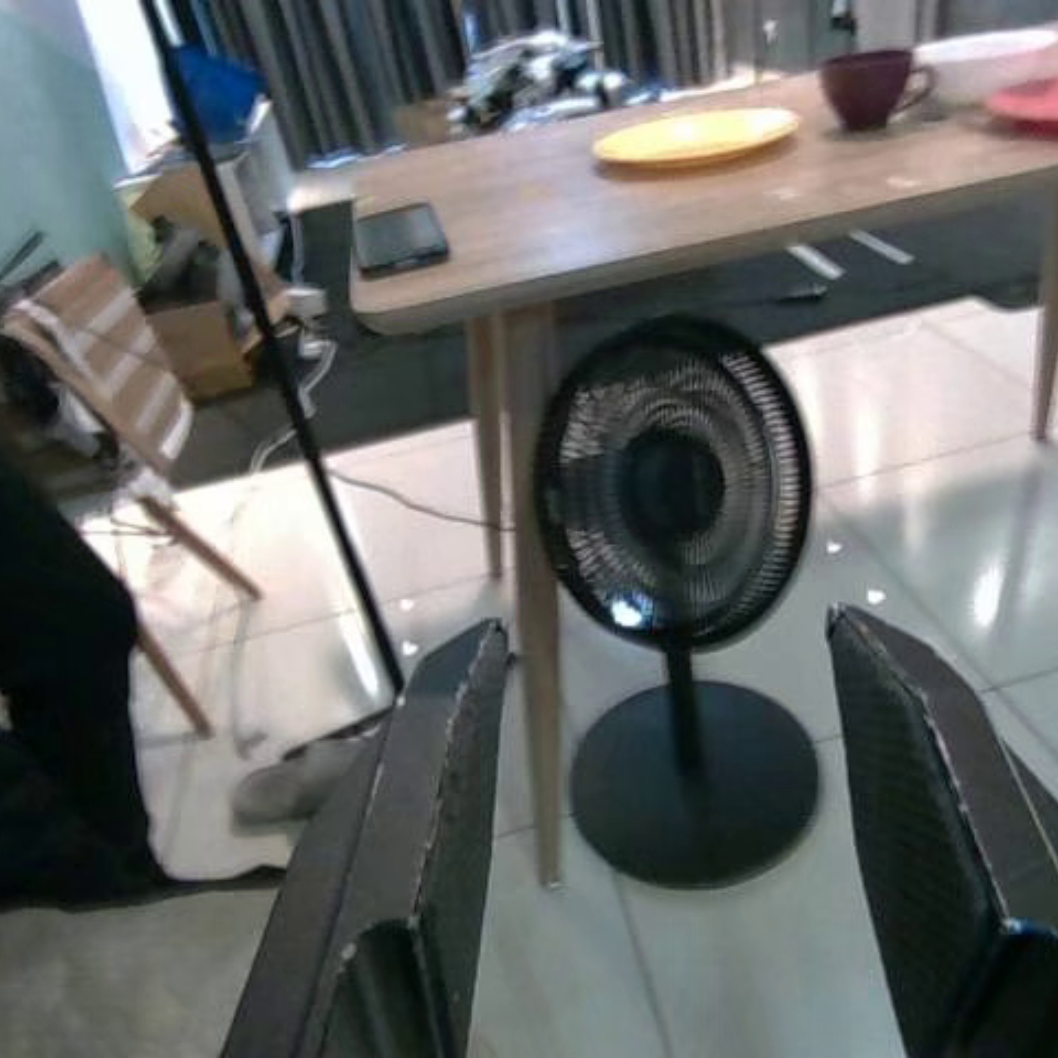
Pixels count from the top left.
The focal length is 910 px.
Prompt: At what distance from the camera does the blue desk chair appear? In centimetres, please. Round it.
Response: can't see any blue desk chair

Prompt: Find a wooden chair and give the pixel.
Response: (124,419)

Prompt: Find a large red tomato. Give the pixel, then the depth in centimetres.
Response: not found

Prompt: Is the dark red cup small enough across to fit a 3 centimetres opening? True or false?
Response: false

